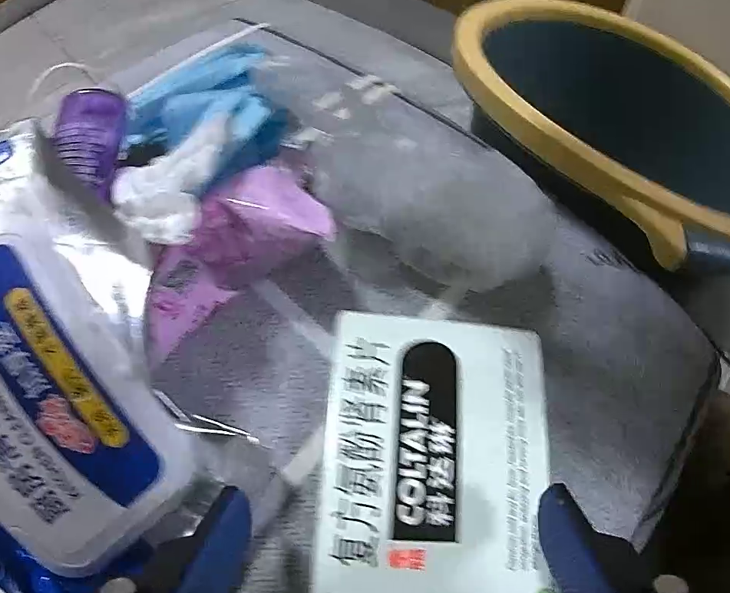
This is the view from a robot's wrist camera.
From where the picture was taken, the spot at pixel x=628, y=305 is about 187 millimeters away.
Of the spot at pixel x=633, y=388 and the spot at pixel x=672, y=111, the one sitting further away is the spot at pixel x=672, y=111.
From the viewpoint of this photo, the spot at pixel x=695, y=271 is 180 millimeters away.
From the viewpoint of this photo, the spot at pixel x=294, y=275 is 191 millimeters away.
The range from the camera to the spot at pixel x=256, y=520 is 140 millimeters.
